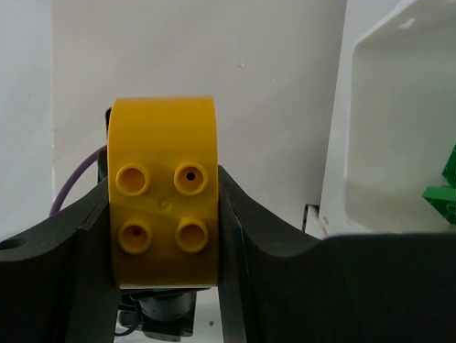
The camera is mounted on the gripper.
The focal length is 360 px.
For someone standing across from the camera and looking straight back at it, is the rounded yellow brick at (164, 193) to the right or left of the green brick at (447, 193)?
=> right
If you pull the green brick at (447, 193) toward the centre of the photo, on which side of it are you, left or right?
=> left
